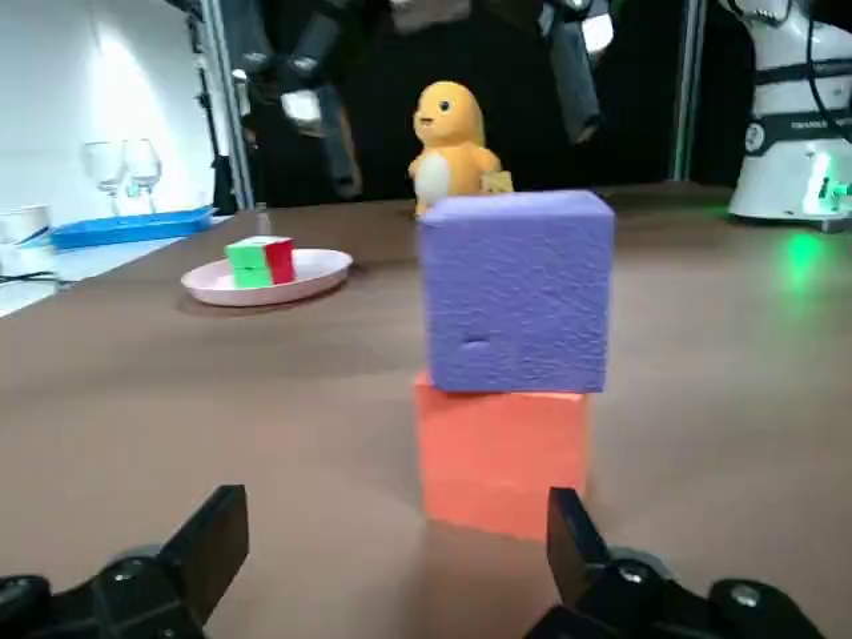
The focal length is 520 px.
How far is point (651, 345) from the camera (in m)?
0.364
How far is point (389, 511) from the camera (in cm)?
22.0
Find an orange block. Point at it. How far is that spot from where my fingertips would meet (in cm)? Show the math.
Where the fingertips would meet: pixel (401, 494), depth ≈ 15.6 cm
Orange block: pixel (501, 453), depth ≈ 19.0 cm
Ahead = object depth - fingertip depth = 19.0 - 15.6 = 3.4 cm
Right of the fingertips ≈ 3.5 cm
Down from the fingertips ≈ -0.4 cm
Distance = √(ahead² + right² + down²) = √(3.4² + 3.5² + (-0.4)²) = 4.9 cm
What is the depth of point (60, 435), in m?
0.299
